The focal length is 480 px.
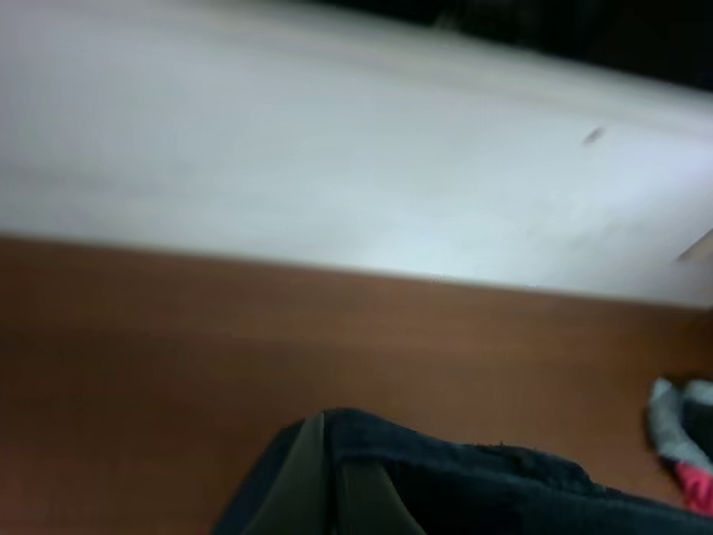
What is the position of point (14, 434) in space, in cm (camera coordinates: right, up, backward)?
(-38.9, -19.0, -52.7)

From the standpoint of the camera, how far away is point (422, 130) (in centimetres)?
61.9

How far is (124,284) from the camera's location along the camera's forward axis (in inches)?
26.88

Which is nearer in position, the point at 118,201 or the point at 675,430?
the point at 118,201

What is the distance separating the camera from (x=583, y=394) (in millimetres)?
797

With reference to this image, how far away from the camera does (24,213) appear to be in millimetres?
653

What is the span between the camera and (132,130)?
573 mm

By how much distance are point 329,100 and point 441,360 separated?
425 millimetres

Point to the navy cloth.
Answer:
[499,483]

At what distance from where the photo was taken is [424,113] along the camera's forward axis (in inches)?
23.61

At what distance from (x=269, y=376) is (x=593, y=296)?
25.96 inches

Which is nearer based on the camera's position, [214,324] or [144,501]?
[144,501]

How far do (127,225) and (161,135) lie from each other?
0.18m

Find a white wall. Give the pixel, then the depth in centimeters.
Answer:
(305, 149), 62.2 centimeters

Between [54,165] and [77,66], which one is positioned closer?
[77,66]

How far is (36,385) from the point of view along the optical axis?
0.57 meters

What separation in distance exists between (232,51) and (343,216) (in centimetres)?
28.8

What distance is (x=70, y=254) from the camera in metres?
0.69

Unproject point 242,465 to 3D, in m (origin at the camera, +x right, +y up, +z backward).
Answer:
(-0.139, -0.241, -0.580)
